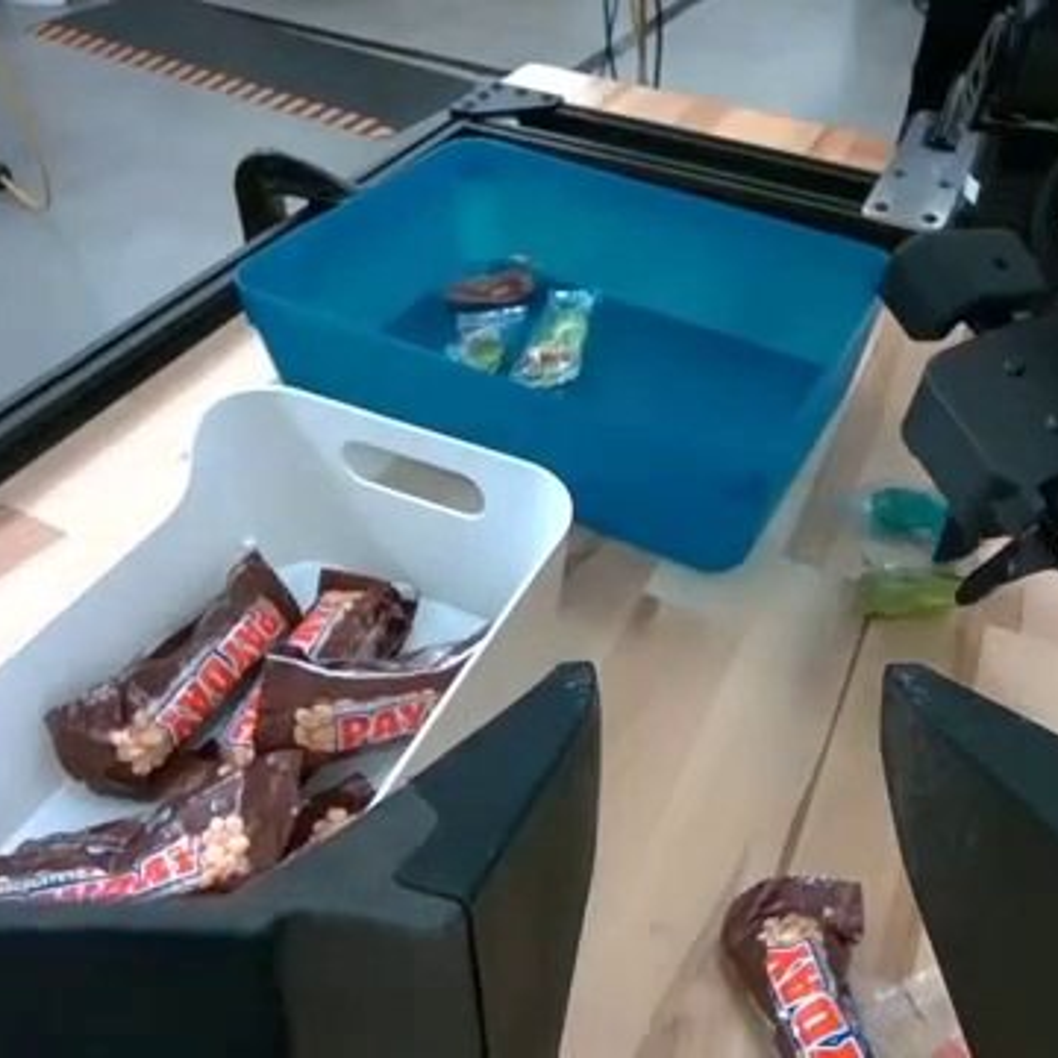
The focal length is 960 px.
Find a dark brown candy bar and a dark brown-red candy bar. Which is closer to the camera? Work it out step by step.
Dark brown candy bar: at (360, 618), depth ≈ 32.8 cm
Dark brown-red candy bar: at (797, 915), depth ≈ 27.6 cm
Compare the depths: 27.6 < 32.8
Closer: dark brown-red candy bar
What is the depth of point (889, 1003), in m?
0.27
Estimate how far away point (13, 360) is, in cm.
186.8
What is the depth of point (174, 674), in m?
0.30
